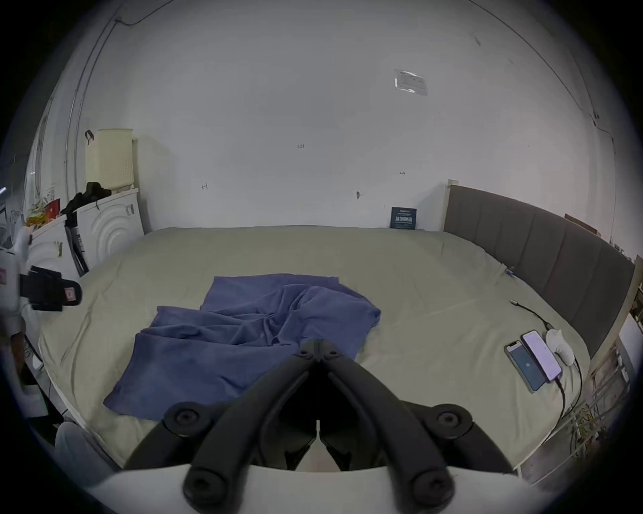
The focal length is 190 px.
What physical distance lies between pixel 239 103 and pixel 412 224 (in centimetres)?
133.9

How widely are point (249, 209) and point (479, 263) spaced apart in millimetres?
1241

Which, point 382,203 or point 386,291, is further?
point 382,203

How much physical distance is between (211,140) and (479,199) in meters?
1.57

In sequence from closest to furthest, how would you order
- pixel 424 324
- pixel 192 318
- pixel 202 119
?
1. pixel 192 318
2. pixel 424 324
3. pixel 202 119

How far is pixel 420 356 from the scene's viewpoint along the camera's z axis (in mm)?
294

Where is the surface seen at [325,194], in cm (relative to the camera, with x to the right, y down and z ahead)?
(2.5, -37.3, 108.0)

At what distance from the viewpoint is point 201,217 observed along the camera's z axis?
1123 millimetres

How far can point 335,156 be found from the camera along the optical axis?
990mm

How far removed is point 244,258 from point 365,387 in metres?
0.67

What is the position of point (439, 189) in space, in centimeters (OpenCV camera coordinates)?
(77.2, -44.7, 104.0)

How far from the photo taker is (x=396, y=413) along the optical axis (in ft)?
0.15

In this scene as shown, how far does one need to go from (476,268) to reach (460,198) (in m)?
0.54

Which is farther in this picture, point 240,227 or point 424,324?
point 240,227

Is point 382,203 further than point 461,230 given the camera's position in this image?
Yes

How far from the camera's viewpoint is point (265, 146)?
3.148ft

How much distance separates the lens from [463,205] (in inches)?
33.29

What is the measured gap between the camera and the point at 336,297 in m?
0.37

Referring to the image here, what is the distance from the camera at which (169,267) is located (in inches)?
22.12

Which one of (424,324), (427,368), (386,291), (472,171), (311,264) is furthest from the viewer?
(472,171)

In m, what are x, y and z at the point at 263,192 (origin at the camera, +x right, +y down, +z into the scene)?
(-0.352, -0.392, 1.073)

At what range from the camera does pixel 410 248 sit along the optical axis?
764mm

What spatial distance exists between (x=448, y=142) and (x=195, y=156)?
5.424 ft
